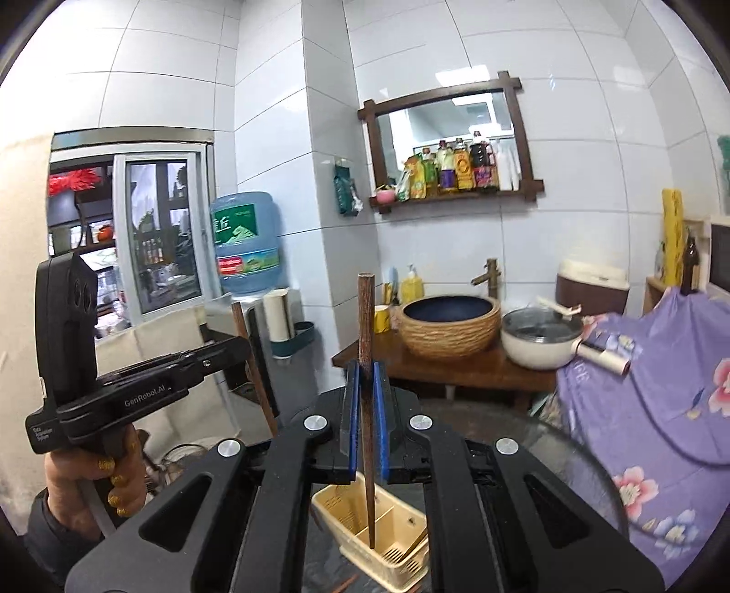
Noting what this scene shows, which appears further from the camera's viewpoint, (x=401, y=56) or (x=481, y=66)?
(x=401, y=56)

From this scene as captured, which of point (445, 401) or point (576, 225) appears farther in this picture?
point (576, 225)

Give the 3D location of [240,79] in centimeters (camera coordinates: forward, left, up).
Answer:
(105.4, 65.6, 114.5)

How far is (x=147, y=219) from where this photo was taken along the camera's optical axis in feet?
2.911

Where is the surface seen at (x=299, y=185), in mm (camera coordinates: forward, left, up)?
(1015, 253, 425)

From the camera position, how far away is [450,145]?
101.6 centimetres

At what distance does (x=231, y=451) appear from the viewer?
0.204ft

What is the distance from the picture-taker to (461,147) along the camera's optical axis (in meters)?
0.980

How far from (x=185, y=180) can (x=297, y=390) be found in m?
1.077

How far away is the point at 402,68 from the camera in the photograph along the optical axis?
3.413 ft

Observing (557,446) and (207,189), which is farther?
(207,189)

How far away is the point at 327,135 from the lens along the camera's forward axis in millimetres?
1019

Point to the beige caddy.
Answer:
[383,538]

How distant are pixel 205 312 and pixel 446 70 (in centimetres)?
153.8

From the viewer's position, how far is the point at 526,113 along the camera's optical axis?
2.777ft

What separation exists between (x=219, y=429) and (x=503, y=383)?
1229mm

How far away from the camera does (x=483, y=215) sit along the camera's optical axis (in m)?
1.078

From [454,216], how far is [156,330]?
4.391 ft
